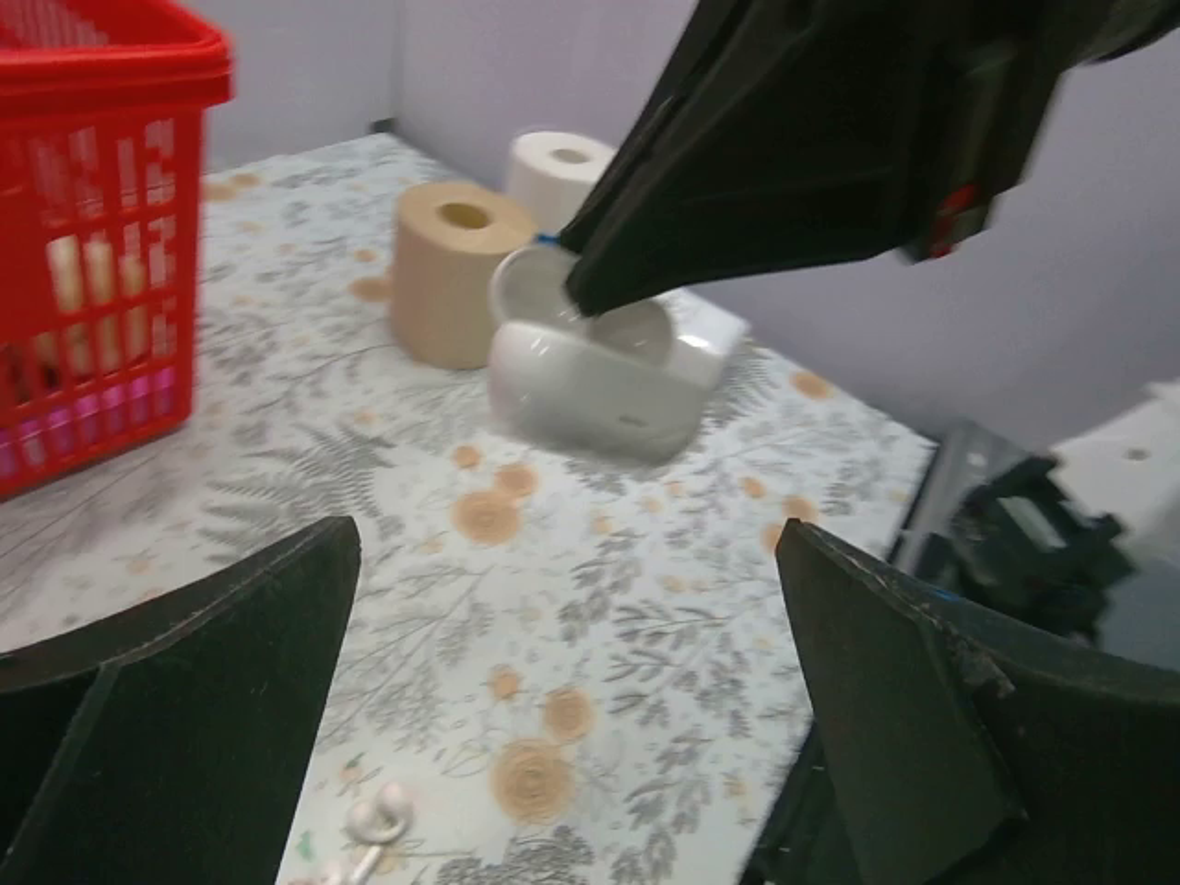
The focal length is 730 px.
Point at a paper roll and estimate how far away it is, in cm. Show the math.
Position in the image: (461, 229)
Opposite edges: (413, 357), (479, 187)
Span in pixels = √((479 - 413)² + (357 - 187)²) = 182 px
True span ≈ 14.3 cm
Distance = focal length × true span / span in pixels = 730 × 14.3 / 182 = 57.4 cm
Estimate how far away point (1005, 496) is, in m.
0.408
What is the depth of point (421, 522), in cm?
46.2
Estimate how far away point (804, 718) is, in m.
0.426
